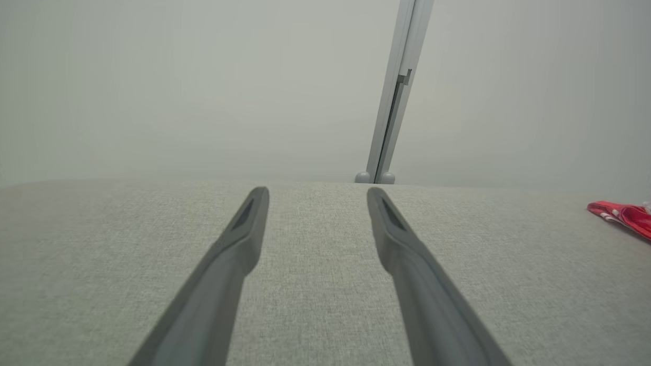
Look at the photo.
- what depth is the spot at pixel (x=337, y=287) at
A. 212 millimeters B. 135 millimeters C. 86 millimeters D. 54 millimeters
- A
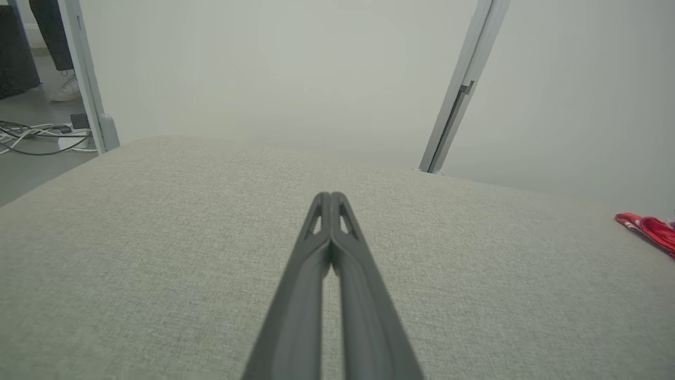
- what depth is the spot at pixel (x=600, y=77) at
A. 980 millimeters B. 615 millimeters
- B
